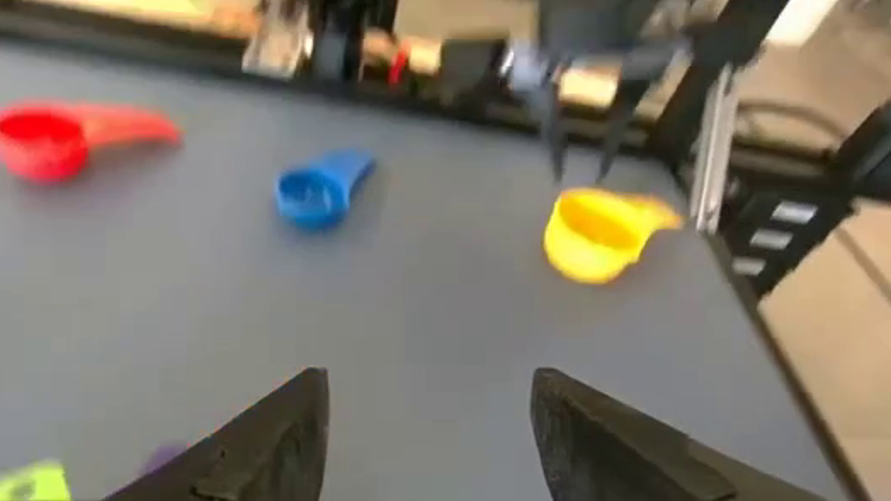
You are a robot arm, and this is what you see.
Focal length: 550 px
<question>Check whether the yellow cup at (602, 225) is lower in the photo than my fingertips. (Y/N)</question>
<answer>N.</answer>
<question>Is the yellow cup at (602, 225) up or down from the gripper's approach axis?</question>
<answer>To aim directly at the yellow cup at (602, 225), the end effector must shift, in its own frame, down.</answer>
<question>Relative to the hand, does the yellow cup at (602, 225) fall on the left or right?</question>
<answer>Right, no doubt.</answer>
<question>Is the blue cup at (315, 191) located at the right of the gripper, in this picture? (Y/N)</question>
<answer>N.</answer>
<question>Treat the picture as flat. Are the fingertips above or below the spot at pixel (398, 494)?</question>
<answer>In the picture, the fingertips are above the spot at pixel (398, 494).</answer>
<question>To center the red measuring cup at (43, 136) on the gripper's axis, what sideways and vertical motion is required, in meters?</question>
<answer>It's 0.250 m left and 0.030 m up in the gripper's frame.</answer>
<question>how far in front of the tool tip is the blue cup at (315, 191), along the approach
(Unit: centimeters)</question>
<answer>Approximately 31.8 cm.</answer>
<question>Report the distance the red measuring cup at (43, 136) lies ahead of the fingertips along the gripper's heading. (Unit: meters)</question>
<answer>0.302 m in the pointing direction.</answer>
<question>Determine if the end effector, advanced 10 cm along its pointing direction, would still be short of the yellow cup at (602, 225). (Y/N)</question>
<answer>Y.</answer>
